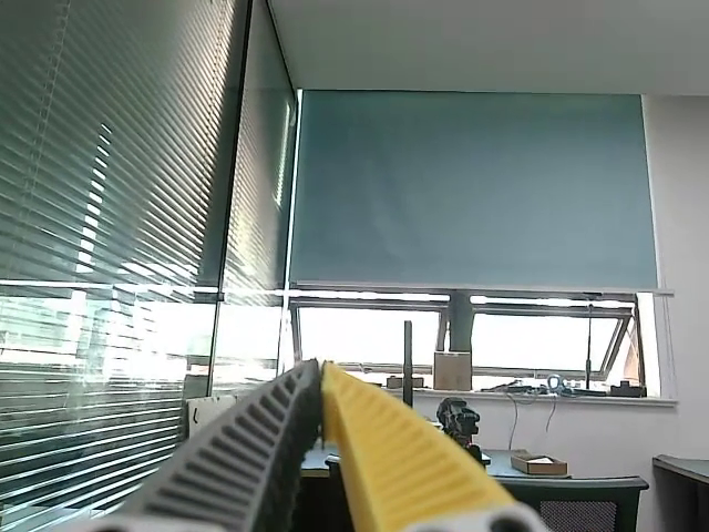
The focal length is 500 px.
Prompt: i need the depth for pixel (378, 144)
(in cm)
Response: 213.3 centimeters

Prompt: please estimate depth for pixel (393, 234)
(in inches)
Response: 82.5 inches

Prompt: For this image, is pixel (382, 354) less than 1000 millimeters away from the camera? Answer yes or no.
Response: No

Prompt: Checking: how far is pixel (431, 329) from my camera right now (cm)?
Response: 218.6 centimeters

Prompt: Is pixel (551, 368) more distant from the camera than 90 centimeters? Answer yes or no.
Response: Yes

